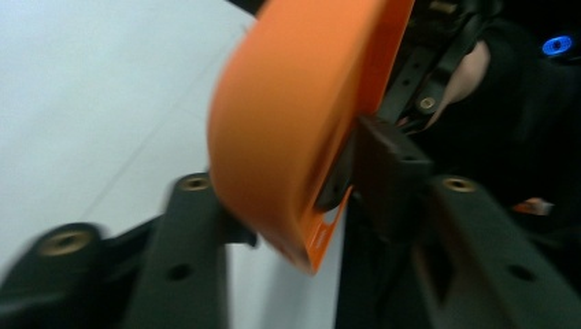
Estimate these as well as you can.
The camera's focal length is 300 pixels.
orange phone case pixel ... column 302, row 117
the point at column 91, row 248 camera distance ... 64 millimetres
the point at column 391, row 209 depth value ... 90 millimetres
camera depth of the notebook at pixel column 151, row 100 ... no notebook in this image
